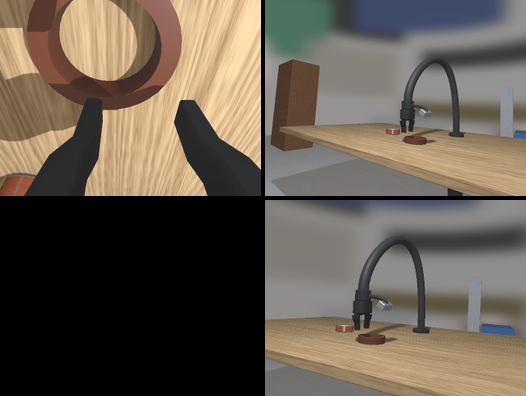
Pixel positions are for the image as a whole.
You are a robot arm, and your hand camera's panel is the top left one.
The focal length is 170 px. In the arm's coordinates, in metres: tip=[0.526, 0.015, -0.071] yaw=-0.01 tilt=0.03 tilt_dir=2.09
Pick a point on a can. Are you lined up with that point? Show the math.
Can: at (11, 191)
Where the gripper would land: (137, 90)
Offset right in the picture: about -0.149 m
Offset up in the picture: about -0.166 m
Picture right, in the arm's axes = (cos(yaw), sin(yaw)) = (cos(-0.01), sin(-0.01)) = (1.000, -0.010)
Picture up, in the arm's axes = (-sin(yaw), cos(yaw)) = (0.010, 1.000)
Move = offset right * picture right + offset up * picture up = -0.149 * (1.000, -0.010) + (-0.166) * (0.010, 1.000) = (-0.151, -0.165) m
Goal = tip + move = (0.526, 0.015) + (-0.151, -0.165) = (0.375, -0.150) m
Length of the move = sqrt((-0.151)^2 + (-0.165)^2) = 0.224 m
Lined up (within 0.02 m)? 0.224 >= 0.02, so no
